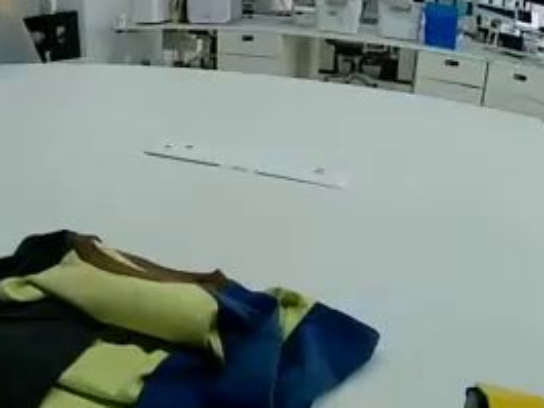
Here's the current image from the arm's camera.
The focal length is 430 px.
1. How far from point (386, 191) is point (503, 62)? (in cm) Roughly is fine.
About 198 centimetres.
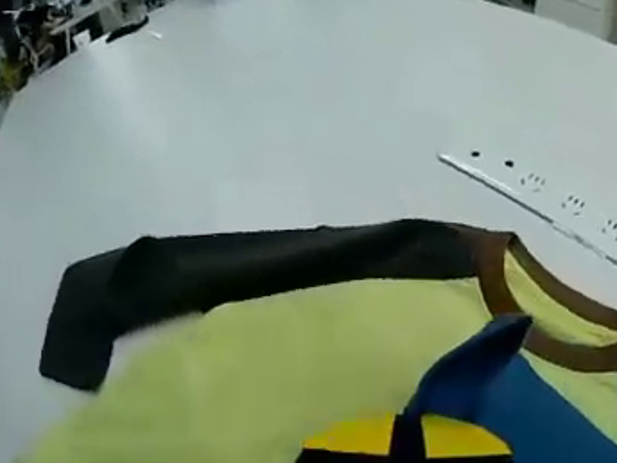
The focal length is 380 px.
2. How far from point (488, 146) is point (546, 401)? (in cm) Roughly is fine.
About 25 centimetres.
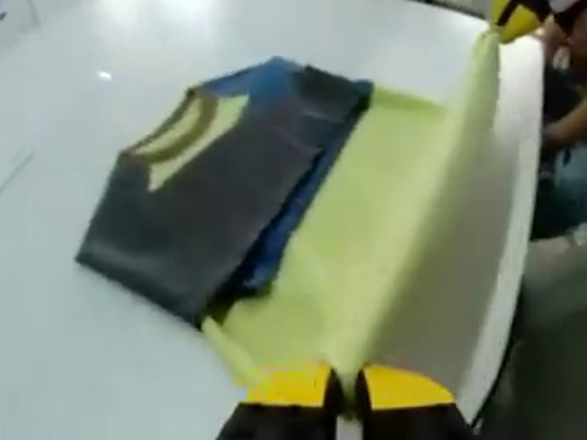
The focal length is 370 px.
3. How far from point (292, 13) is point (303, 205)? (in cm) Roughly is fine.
About 42 centimetres.
